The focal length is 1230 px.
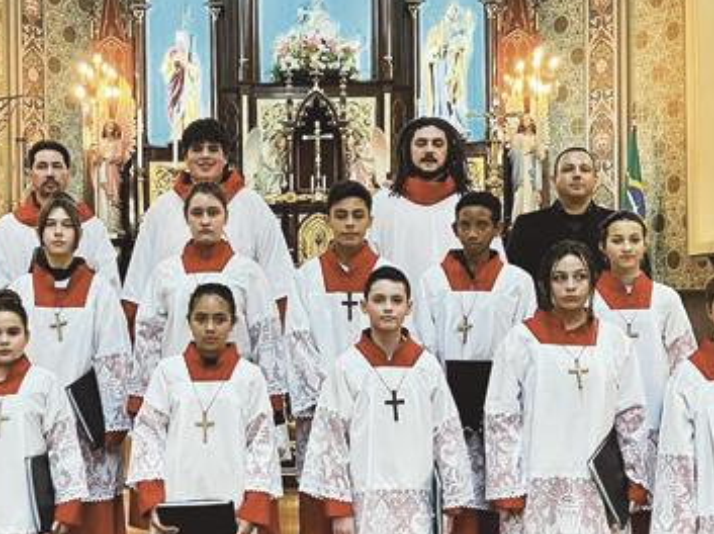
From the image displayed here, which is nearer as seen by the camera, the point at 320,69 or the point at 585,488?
the point at 585,488

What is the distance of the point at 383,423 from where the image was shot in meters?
4.53

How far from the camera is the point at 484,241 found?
196 inches

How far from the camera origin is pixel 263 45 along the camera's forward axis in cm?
1384

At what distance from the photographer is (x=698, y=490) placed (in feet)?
14.6

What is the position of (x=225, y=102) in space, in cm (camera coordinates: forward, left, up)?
(1365, 147, 183)

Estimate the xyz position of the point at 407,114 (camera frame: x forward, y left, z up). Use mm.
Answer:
(13666, -543, 1674)

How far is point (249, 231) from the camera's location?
570 cm

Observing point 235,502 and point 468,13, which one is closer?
point 235,502

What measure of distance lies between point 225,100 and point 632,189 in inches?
176

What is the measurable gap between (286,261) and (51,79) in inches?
351

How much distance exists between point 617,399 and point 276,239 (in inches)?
73.7

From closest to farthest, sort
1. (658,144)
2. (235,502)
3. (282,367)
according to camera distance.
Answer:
(235,502), (282,367), (658,144)

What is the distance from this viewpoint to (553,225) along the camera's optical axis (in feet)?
18.1

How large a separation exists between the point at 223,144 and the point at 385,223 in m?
0.81

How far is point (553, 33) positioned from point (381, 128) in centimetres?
224

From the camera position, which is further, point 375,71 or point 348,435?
point 375,71

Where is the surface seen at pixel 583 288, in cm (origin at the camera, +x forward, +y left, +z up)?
(451, -81, -8)

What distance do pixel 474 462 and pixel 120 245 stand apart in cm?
834

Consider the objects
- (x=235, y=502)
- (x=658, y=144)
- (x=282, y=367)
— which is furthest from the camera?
(x=658, y=144)

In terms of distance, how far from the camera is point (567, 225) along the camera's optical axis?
547 cm

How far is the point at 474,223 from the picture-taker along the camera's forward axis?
4931 mm

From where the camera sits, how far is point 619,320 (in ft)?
16.2
